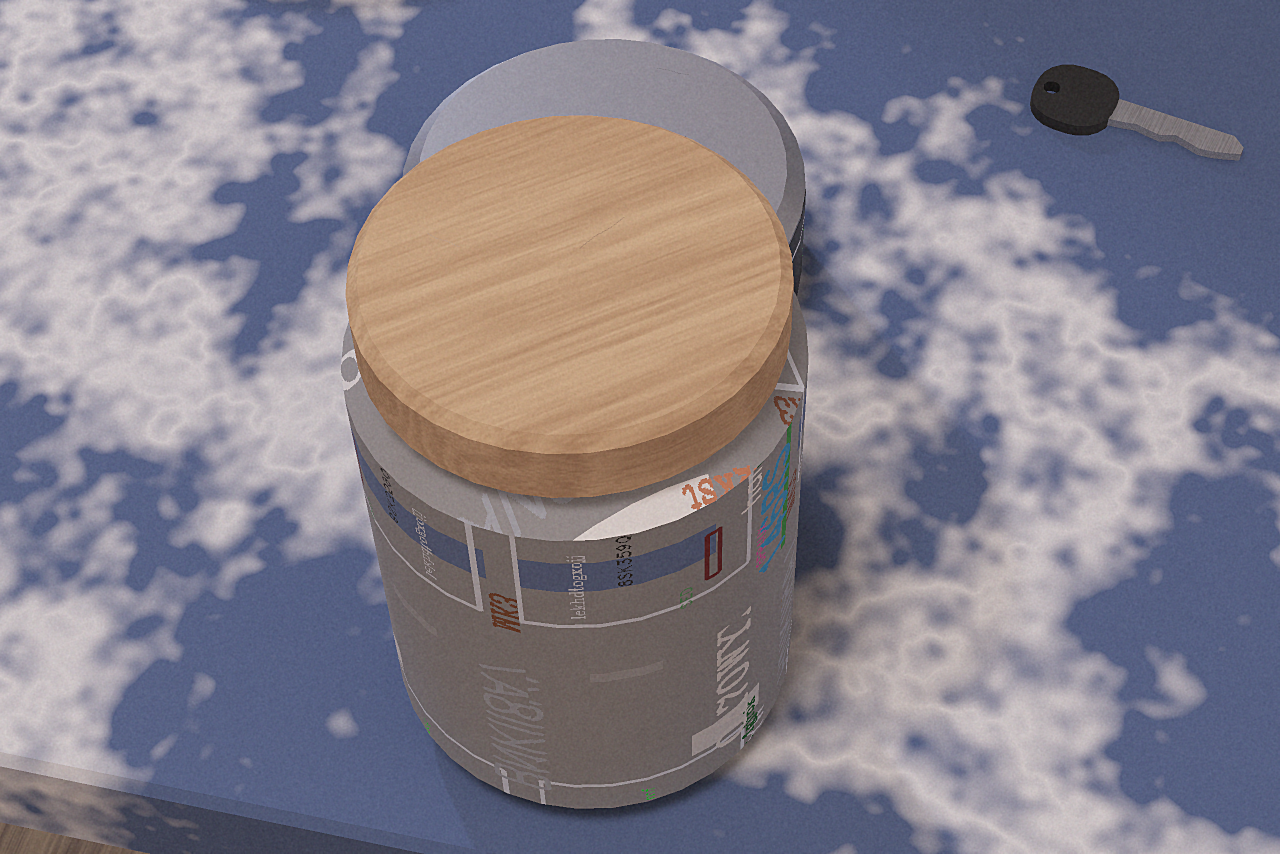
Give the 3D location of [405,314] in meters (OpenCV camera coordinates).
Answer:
(-0.036, -0.017, 0.333)

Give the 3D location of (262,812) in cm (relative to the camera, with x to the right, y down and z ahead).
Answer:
(-7.0, 7.2, 40.9)

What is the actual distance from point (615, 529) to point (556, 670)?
4.0 cm

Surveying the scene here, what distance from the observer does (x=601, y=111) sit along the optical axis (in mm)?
468

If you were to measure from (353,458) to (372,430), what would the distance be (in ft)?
0.38

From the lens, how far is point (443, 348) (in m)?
0.33

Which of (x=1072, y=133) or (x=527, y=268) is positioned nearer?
(x=527, y=268)

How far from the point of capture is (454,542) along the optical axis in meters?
0.34

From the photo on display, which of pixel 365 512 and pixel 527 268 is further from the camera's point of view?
pixel 365 512

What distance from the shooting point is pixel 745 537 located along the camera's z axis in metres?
0.35

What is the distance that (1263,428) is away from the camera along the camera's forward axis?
45.7 cm

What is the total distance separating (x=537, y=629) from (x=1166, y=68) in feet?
0.82

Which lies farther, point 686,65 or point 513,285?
point 686,65

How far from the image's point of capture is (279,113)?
0.52 meters

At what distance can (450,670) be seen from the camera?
37.7 centimetres

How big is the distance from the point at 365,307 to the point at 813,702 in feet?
0.44

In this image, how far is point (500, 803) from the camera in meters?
0.41
